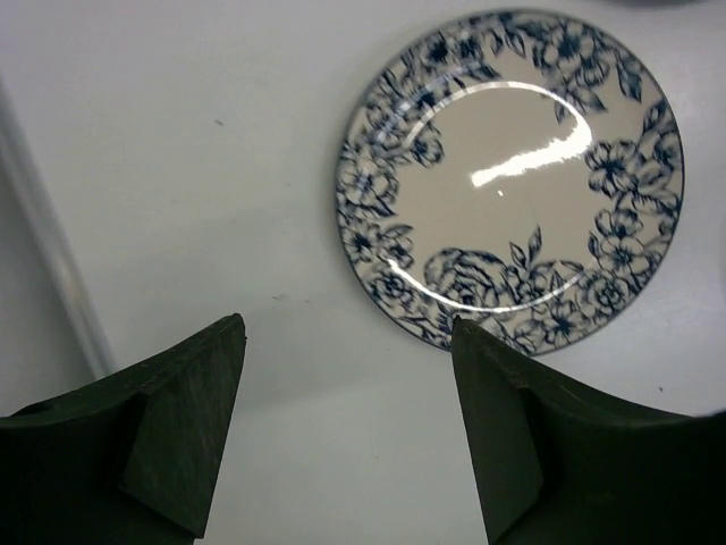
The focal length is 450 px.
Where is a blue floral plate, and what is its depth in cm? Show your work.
Position in the image: (511, 178)
Edge pixels: (337, 169), (682, 192)
Apparent span = √((682 - 337)² + (192 - 169)²) = 346 px
Real span ≈ 21.4 cm
Depth = focal length × real span / apparent span = 450 × 21.4 / 346 = 27.8 cm
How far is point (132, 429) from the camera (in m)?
0.078
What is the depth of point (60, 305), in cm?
33.2
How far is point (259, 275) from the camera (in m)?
0.319
